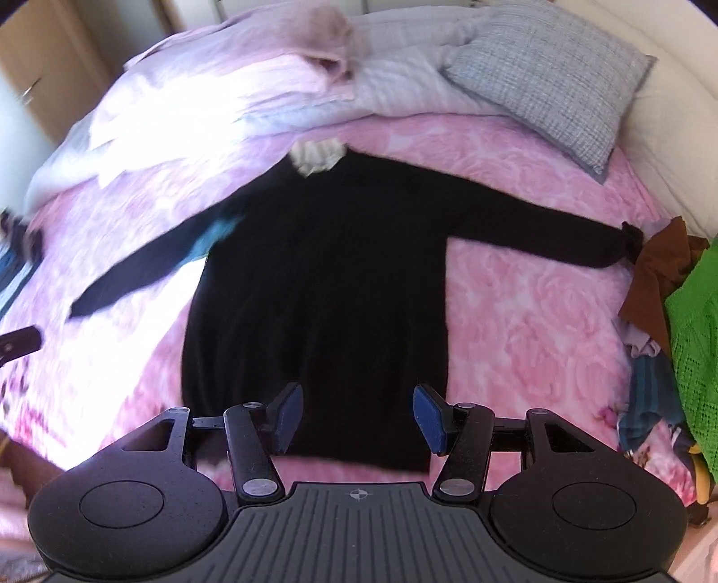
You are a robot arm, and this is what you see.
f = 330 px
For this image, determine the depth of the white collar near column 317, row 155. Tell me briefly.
About 58.4 cm.
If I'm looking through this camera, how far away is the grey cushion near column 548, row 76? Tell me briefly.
43.2 cm or so.
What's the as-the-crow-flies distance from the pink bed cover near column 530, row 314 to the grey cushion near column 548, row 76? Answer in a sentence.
It's about 48.2 cm.
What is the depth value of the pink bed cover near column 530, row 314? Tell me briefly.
37.7 cm, roughly.
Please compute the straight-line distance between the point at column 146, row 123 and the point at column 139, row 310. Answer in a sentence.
That's roughly 56.5 cm.
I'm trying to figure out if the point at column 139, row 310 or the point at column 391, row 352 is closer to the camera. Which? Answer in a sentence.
The closer one is the point at column 391, row 352.
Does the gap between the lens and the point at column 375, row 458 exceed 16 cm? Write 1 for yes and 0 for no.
1
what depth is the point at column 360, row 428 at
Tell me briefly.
Somewhere near 35.6 cm.
